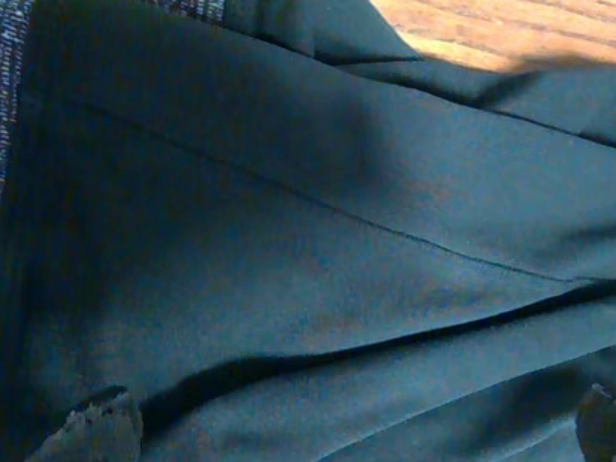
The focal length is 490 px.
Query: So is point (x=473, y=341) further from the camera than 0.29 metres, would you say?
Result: No.
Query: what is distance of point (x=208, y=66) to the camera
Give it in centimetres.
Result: 16.1 centimetres.
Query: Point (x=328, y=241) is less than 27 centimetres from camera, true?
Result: Yes.
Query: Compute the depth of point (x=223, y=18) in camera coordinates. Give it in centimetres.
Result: 17.1 centimetres.
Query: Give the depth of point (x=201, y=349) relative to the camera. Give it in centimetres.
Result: 16.0 centimetres.
